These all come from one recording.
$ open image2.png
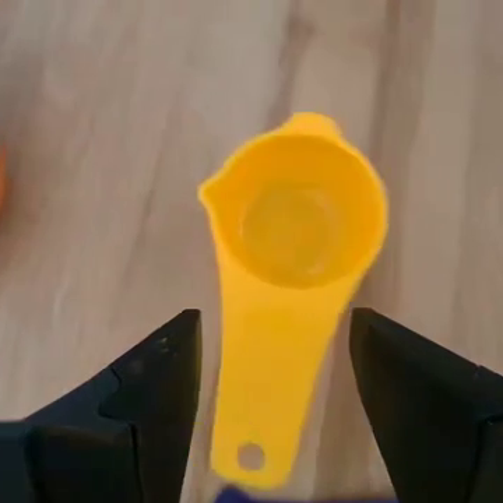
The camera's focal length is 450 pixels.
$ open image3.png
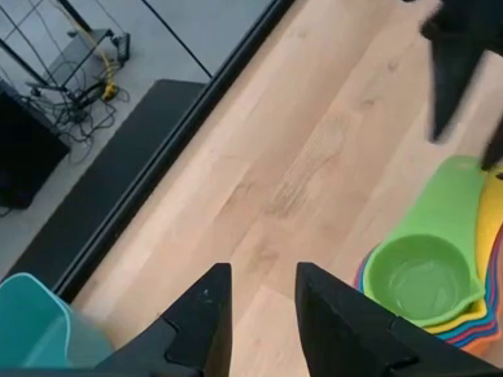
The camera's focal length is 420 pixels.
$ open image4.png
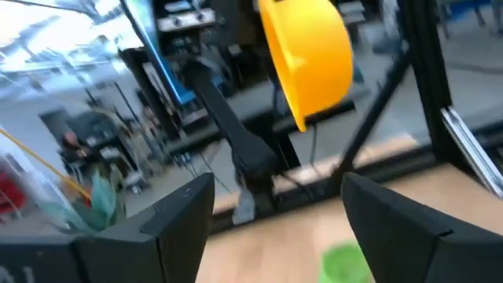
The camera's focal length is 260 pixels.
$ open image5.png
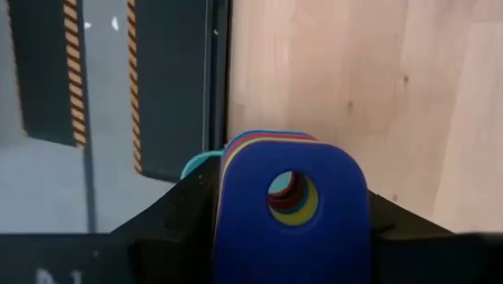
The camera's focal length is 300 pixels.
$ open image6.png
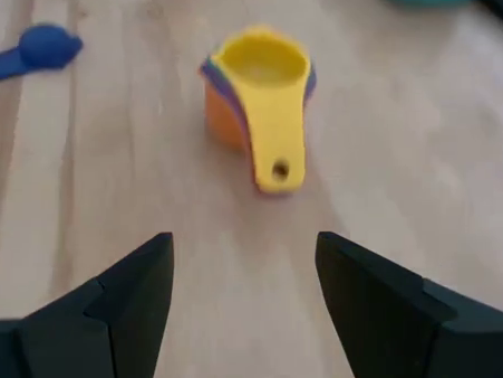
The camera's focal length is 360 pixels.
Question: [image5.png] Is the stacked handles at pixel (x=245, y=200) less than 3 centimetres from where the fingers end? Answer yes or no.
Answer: No

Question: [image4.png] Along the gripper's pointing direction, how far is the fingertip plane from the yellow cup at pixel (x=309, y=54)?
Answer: 3.4 centimetres

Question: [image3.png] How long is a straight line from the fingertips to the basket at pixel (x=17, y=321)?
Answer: 43.3 centimetres

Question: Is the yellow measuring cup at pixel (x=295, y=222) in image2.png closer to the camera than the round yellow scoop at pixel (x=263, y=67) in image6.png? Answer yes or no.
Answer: Yes

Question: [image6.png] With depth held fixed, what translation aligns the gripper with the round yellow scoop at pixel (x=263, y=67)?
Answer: 3.0 centimetres right and 4.3 centimetres up

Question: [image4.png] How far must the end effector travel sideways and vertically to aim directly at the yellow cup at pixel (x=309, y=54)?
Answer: 1.7 centimetres right and 5.4 centimetres up

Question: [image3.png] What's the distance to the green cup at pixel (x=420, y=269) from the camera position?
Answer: 27.1 centimetres

